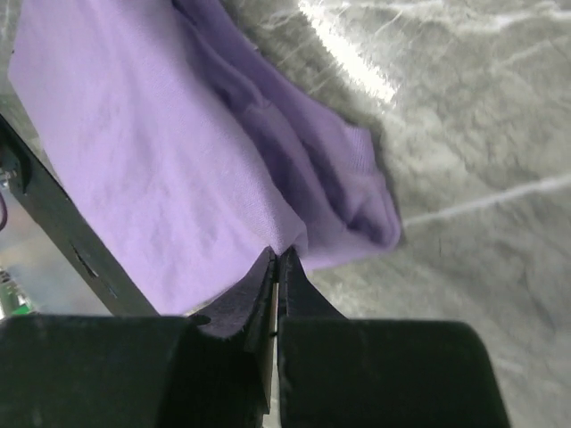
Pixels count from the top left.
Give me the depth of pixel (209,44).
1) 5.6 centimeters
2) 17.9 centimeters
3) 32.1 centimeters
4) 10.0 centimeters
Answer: 2)
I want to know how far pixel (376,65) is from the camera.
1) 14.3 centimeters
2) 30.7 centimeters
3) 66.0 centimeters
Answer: 1)
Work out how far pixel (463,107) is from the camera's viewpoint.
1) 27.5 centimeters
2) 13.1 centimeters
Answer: 2)
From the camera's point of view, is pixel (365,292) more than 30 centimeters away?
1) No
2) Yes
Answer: 1)
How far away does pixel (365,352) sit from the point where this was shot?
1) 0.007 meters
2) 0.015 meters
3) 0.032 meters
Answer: 3)
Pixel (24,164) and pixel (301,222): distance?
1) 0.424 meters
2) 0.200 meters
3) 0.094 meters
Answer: 1)
